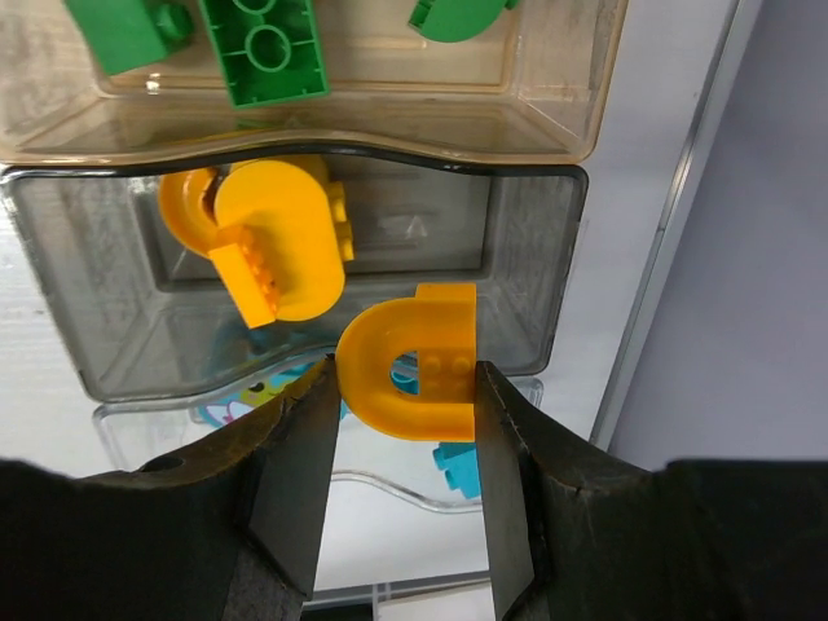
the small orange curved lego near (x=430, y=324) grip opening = 3.7 centimetres
